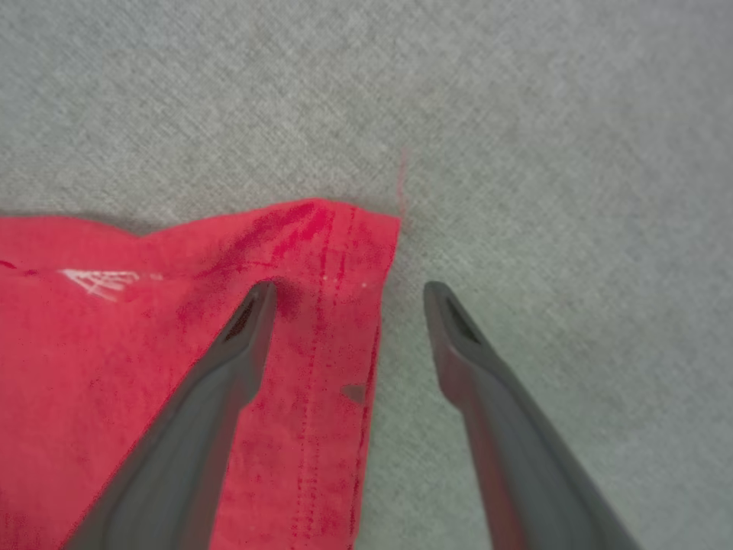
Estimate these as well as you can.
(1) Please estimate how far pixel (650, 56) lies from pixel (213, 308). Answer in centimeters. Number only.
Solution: 15.9
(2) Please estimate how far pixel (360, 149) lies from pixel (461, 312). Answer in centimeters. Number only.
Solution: 5.4
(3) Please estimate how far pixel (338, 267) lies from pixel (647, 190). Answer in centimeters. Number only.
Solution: 10.6
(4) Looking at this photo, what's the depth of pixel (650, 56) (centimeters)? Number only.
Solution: 12.0
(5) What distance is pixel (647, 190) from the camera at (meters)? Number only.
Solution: 0.126
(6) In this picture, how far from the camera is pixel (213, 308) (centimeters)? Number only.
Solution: 10.6
